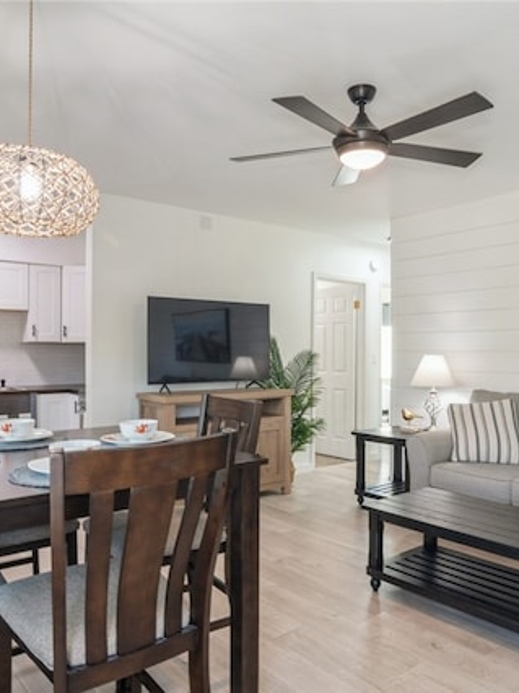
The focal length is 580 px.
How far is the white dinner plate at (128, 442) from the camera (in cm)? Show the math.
Opposite edges: (100, 440), (176, 436)
Actual span ~ 29.2 cm
Span in the image = sqrt((176 - 100)**2 + (440 - 436)**2) = 76 px
Depth = focal length * actual span / span in the image = 580 * 29.2 / 76 = 222.8 cm
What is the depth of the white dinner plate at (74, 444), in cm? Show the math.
Opposite edges: (48, 447), (101, 442)
Actual span ~ 19.2 cm
Span in the image = sqrt((101 - 48)**2 + (447 - 442)**2) = 53 px
Depth = focal length * actual span / span in the image = 580 * 19.2 / 53 = 210.1 cm
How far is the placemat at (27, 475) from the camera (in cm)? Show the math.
Opposite edges: (9, 475), (49, 480)
Actual span ~ 12.1 cm
Span in the image = sqrt((49 - 9)**2 + (480 - 475)**2) = 40 px
Depth = focal length * actual span / span in the image = 580 * 12.1 / 40 = 175.4 cm
